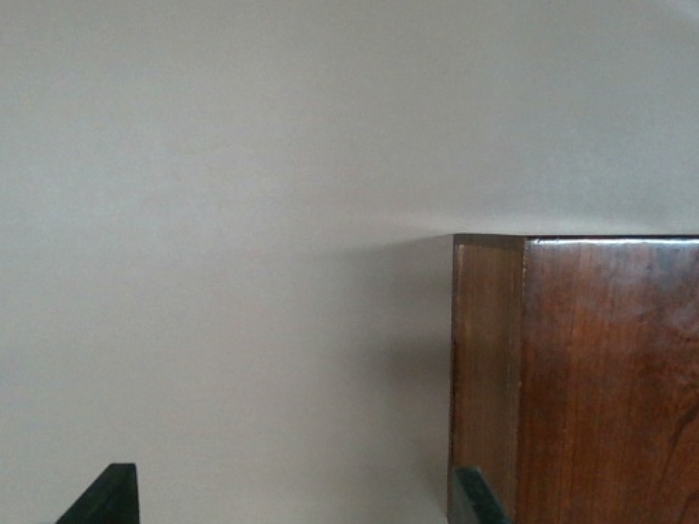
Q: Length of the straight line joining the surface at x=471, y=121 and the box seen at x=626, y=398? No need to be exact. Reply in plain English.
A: It's about 336 mm.
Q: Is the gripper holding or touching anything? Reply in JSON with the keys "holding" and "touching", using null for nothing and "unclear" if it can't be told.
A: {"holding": null, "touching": "unclear"}
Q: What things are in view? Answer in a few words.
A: A brown wooden box-like object, a plain pale surface and two dark gripper fingertips.
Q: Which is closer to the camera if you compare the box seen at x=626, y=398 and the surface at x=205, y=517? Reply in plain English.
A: Looks like the box seen at x=626, y=398.
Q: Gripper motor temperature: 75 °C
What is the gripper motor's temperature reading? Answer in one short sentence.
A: The gripper motor temperature reads 75 °C.
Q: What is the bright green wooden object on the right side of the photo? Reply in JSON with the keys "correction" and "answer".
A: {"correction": "The wooden object on the right is reddish-brown, not bright green.", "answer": "a glossy, box-shaped wooden object"}
